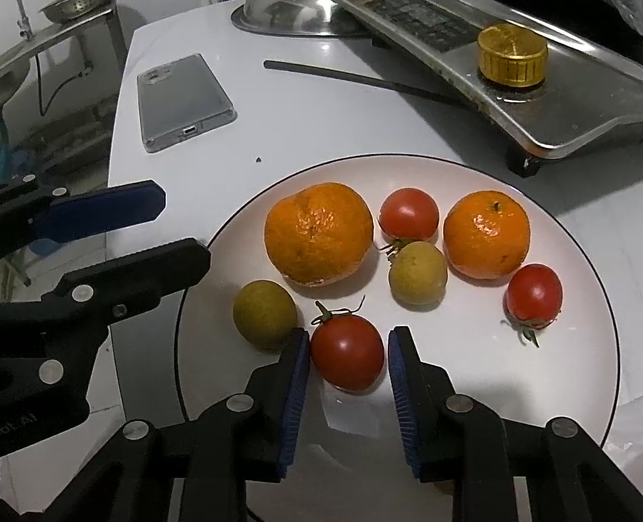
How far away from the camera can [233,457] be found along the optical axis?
0.213 feet

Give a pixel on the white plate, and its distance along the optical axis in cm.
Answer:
(570,374), 11.5 cm

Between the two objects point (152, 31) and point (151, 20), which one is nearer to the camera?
point (152, 31)

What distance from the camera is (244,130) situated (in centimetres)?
24.3

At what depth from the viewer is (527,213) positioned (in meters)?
0.148

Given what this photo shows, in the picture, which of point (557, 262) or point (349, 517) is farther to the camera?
point (557, 262)

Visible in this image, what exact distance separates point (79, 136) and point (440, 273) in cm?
167.5

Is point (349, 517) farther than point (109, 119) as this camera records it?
No

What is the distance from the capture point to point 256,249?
0.504 feet

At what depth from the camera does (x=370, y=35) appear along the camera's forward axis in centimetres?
34.9

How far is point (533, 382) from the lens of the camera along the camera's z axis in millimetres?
123

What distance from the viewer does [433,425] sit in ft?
0.240

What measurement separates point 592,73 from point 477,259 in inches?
6.10

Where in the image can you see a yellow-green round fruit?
[265, 314]

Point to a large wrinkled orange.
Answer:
(319,232)

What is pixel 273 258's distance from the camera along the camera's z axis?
0.137 m

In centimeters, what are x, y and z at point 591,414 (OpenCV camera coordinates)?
(10.0, 6.0, 9.4)

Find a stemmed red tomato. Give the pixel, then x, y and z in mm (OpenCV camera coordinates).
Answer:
(348, 352), at (8, 30, 112)

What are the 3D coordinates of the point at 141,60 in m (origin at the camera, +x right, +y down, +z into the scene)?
(-0.245, -0.259, 0.366)

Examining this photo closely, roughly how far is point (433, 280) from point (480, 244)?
2.6 centimetres

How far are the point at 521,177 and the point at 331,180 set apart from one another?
5.32 inches
